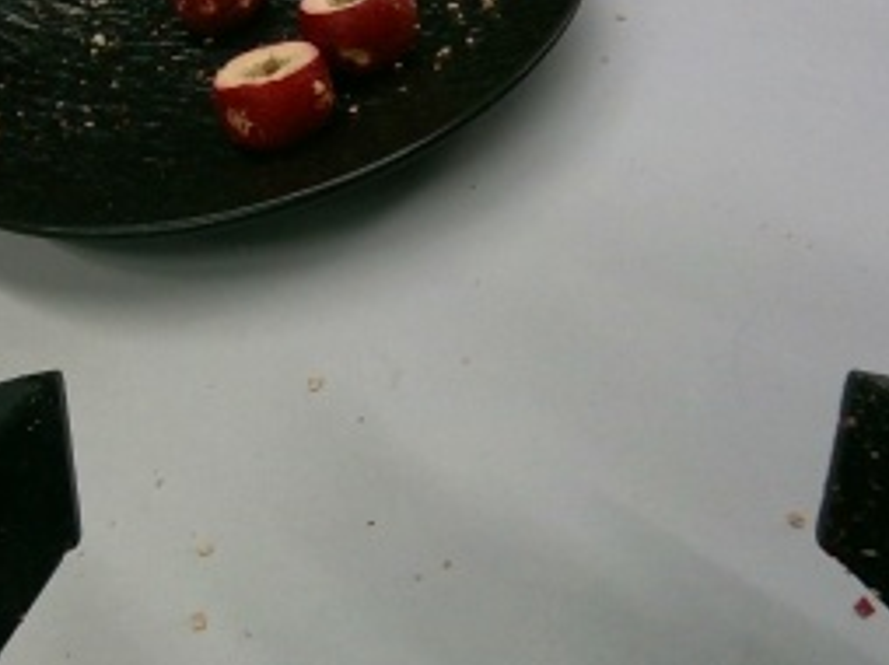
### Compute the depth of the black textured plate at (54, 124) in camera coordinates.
~21.8 centimeters

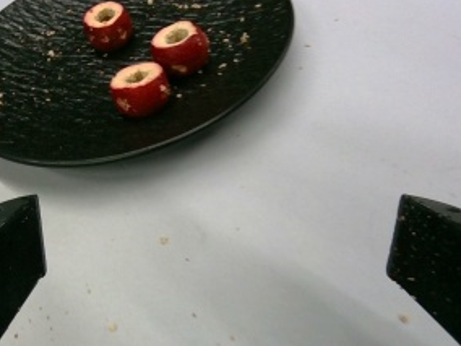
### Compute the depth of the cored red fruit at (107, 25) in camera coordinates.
~21.1 centimeters

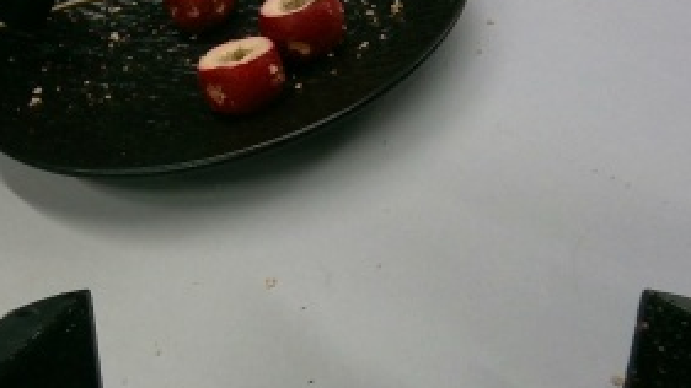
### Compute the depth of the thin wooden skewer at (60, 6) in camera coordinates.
~25.5 centimeters

